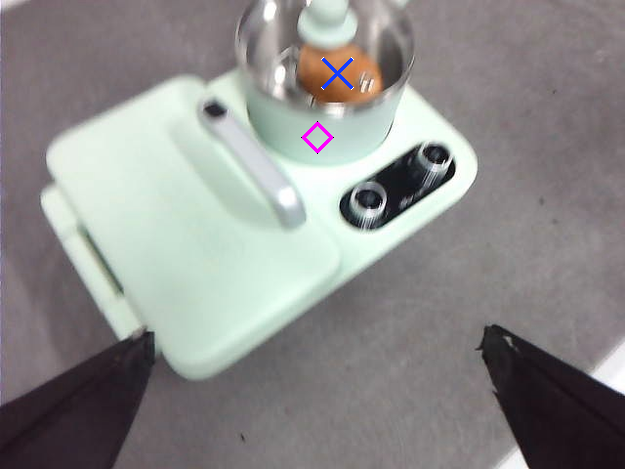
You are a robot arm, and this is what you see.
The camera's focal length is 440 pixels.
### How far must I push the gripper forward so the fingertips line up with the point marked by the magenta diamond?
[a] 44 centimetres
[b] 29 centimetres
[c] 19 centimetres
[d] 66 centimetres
[b]

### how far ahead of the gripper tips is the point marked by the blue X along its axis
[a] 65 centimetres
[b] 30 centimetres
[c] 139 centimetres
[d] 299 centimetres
[b]

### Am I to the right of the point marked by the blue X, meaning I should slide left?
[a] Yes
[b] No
[b]

